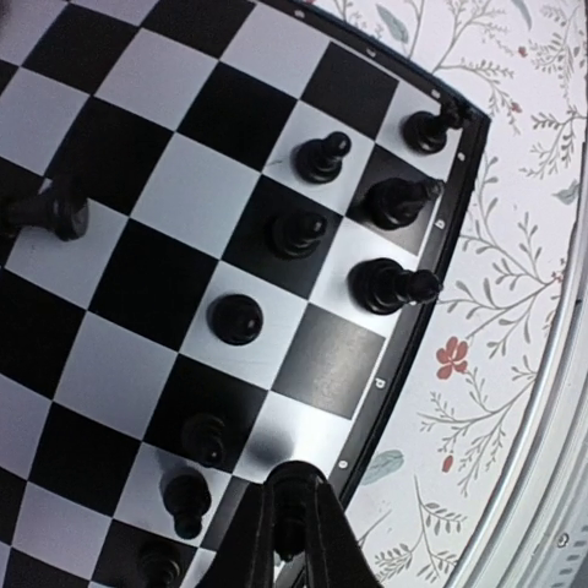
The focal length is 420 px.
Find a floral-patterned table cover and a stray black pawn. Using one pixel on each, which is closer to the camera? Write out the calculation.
Floral-patterned table cover: at (513, 54), depth ≈ 18.6 cm
Stray black pawn: at (320, 156), depth ≈ 12.9 cm
Depths: 12.9 < 18.6
Answer: stray black pawn
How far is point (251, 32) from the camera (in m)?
0.13
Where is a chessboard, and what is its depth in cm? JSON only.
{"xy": [59, 361], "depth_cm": 11.5}
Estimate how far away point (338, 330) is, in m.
0.14
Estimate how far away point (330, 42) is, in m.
0.14
